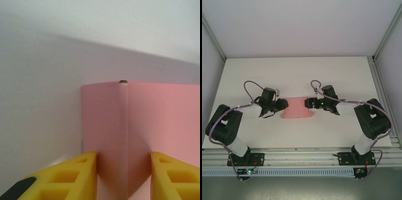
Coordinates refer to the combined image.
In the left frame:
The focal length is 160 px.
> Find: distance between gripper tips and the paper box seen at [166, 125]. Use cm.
3.8 cm
